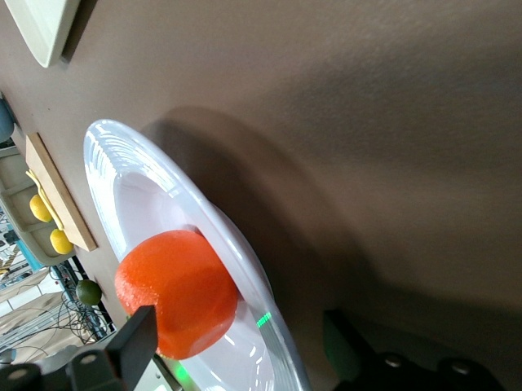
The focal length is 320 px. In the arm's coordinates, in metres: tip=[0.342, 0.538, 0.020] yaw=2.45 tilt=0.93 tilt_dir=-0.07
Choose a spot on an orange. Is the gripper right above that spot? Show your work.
Orange: pixel (174, 273)
Spot straight below the gripper: (273, 287)
Offset right in the image ≈ -0.033 m
Offset up in the image ≈ 0.017 m
Image right, in the arm's axes = (cos(yaw), sin(yaw)) = (cos(2.45), sin(2.45)) = (-0.770, 0.638)
Image up, in the arm's axes = (-sin(yaw), cos(yaw)) = (-0.638, -0.770)
Move = offset right × image right + offset up × image up = -0.033 × (-0.770, 0.638) + 0.017 × (-0.638, -0.770) = (0.015, -0.034) m
Target = tip + move = (0.342, 0.538) + (0.015, -0.034) = (0.357, 0.504) m
Length of the move = √(0.015² + (-0.034)²) = 0.037 m
Lined up (within 0.02 m)? 0.037 ≥ 0.02, so no
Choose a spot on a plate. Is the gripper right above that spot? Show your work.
Plate: pixel (143, 195)
Spot straight below the gripper: (273, 287)
Offset right in the image ≈ -0.104 m
Offset up in the image ≈ 0.022 m
Image right, in the arm's axes = (cos(yaw), sin(yaw)) = (cos(2.45), sin(2.45)) = (-0.770, 0.638)
Image up, in the arm's axes = (-sin(yaw), cos(yaw)) = (-0.638, -0.770)
Move = offset right × image right + offset up × image up = -0.104 × (-0.770, 0.638) + 0.022 × (-0.638, -0.770) = (0.066, -0.083) m
Target = tip + move = (0.342, 0.538) + (0.066, -0.083) = (0.408, 0.455) m
Length of the move = √(0.066² + (-0.083)²) = 0.106 m
Lined up (within 0.02 m)? 0.106 ≥ 0.02, so no
